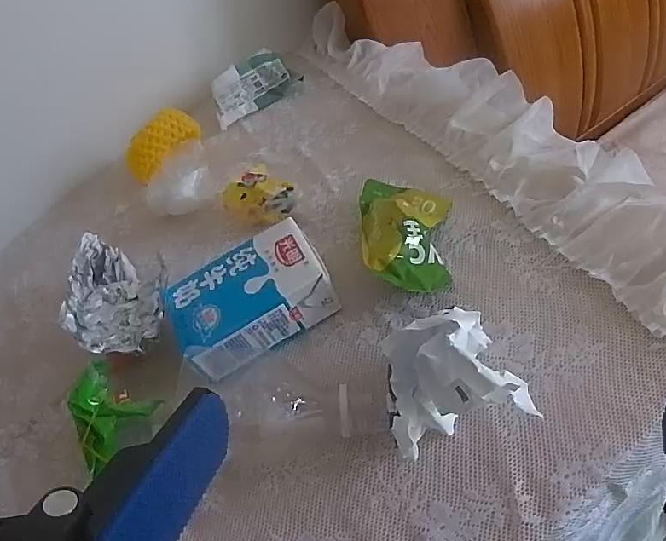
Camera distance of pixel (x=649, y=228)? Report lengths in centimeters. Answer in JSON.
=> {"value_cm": 28.8}
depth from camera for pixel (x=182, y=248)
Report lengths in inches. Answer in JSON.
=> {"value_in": 17.6}
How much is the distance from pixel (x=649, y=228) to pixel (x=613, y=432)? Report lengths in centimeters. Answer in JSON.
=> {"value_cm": 13.3}
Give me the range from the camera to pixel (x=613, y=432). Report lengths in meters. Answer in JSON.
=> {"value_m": 0.247}
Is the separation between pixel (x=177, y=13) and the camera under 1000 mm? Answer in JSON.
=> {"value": true}
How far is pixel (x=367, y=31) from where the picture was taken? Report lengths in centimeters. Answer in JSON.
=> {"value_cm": 54.8}
